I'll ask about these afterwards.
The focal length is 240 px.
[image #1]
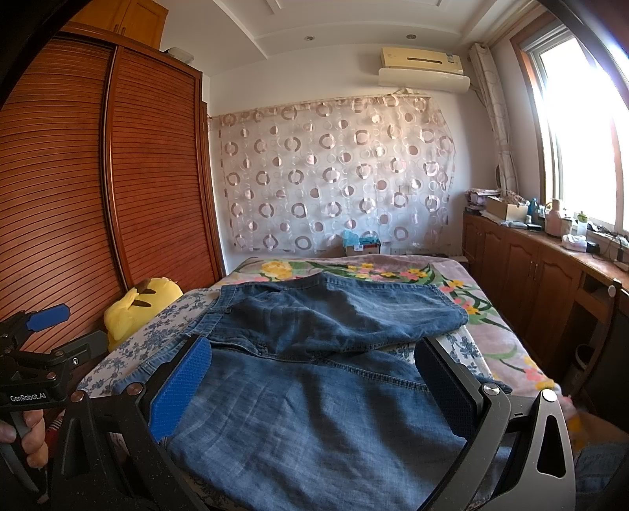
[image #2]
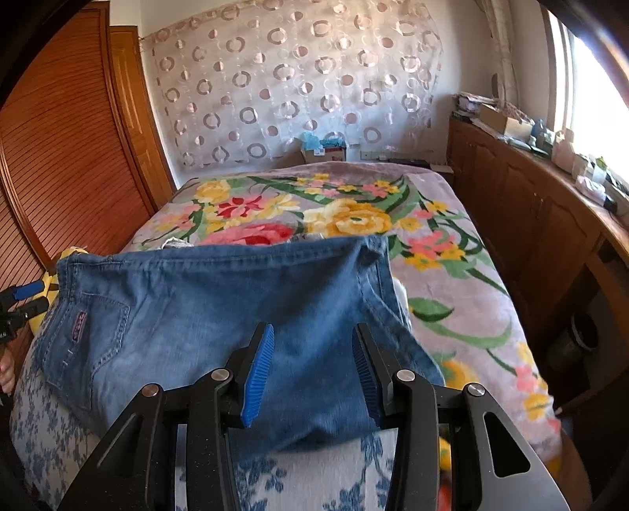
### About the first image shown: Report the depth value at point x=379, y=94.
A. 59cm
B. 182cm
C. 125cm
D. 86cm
B

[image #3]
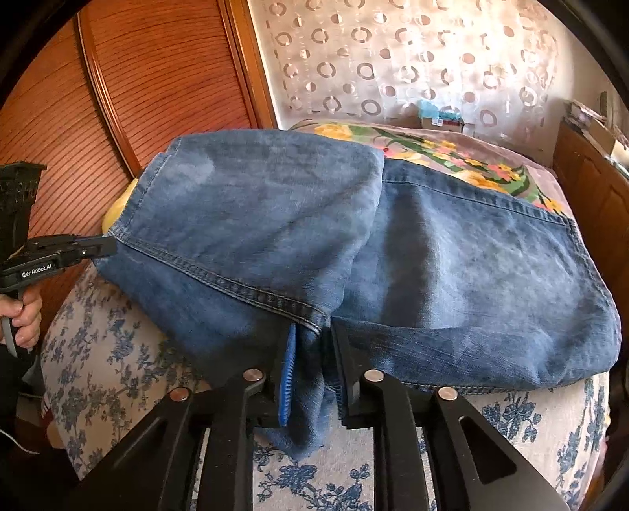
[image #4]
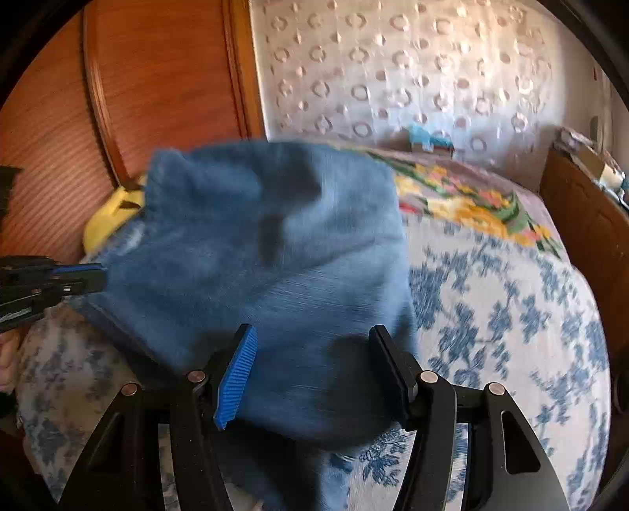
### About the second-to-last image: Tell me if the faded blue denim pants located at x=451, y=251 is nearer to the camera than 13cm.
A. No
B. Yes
A

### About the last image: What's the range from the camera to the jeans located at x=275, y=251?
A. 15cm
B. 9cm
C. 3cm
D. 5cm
A

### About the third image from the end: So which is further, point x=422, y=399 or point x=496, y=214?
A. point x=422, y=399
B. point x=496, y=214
B

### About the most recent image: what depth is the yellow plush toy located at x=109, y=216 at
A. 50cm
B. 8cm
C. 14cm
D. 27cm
A

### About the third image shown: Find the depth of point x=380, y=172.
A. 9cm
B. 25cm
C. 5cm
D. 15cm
B

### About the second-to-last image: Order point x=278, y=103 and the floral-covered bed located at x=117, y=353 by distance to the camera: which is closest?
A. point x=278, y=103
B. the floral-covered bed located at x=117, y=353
B

